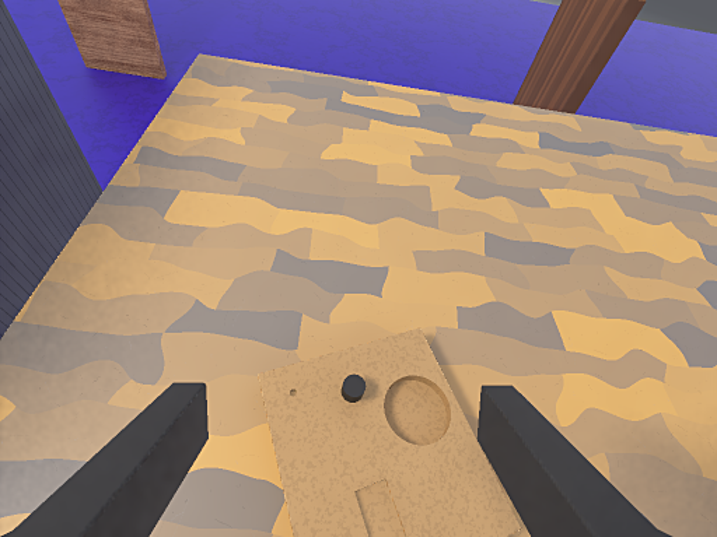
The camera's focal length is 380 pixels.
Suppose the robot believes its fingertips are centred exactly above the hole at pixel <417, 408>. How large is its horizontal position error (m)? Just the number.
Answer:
0.095
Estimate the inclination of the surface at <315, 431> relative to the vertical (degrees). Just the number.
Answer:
90
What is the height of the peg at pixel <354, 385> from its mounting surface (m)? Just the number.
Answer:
0.013
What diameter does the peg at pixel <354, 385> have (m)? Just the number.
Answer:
0.018
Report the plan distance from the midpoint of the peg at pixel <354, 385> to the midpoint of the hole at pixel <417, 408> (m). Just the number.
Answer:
0.052
